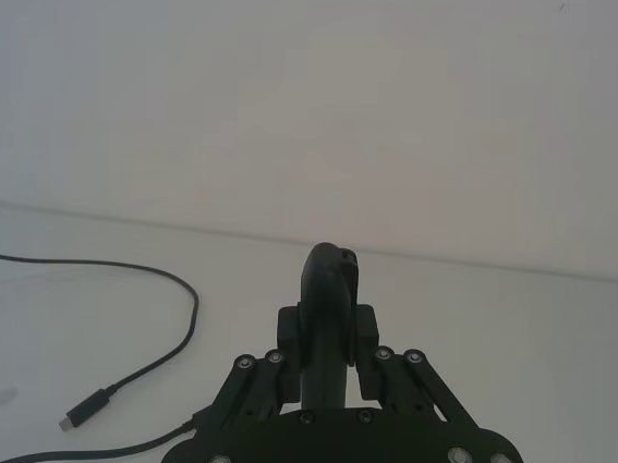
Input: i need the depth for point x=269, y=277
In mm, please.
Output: approx. 462 mm
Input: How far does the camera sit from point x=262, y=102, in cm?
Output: approx. 49.3 cm
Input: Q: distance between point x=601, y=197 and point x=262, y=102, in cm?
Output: approx. 39.7 cm
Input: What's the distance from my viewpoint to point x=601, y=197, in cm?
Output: approx. 47.6 cm
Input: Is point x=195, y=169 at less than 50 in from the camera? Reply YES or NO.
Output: YES
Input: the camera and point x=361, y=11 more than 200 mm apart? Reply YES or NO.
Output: YES
